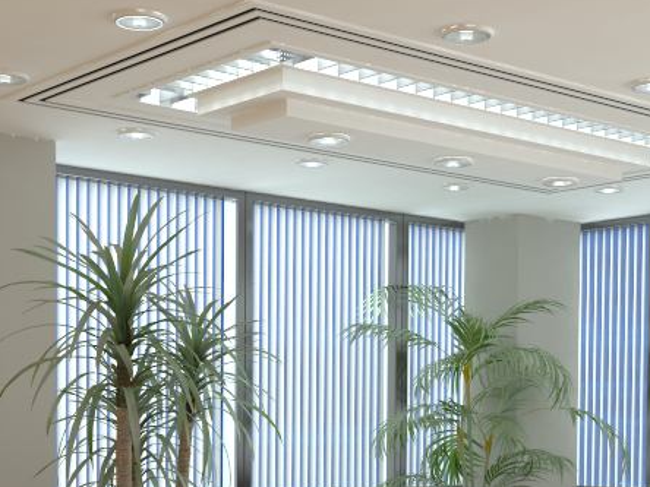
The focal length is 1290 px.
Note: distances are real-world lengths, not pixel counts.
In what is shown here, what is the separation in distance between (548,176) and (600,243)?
3.41 meters

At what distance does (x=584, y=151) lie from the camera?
7.82 metres

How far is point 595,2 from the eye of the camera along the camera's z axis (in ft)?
17.7

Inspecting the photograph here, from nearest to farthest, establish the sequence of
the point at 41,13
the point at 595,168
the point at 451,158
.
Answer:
1. the point at 41,13
2. the point at 451,158
3. the point at 595,168

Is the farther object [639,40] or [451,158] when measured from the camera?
[451,158]

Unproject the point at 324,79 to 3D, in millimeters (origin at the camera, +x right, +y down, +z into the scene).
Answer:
(-5, -787, 6535)

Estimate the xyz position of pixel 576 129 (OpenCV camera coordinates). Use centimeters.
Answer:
(145, -64, 769)

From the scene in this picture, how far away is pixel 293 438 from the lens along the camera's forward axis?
32.9 ft

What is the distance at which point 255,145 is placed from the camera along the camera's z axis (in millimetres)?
8139

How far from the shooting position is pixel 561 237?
436 inches

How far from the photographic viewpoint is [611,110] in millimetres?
7133

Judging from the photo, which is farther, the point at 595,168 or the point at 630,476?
the point at 630,476

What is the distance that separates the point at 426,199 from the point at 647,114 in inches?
119

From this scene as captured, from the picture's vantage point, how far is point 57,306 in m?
8.75

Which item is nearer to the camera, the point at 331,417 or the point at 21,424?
the point at 21,424

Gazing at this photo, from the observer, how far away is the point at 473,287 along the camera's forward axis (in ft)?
36.2

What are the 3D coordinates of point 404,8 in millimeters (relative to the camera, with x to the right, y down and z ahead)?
(321, -937, 5458)

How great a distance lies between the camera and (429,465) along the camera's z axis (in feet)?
32.8

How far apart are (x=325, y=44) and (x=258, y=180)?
3.42 m

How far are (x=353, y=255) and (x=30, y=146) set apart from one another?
338cm

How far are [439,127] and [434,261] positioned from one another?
4124 mm

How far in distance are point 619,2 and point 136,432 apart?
9.62 ft

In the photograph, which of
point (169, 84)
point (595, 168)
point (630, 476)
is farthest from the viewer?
point (630, 476)
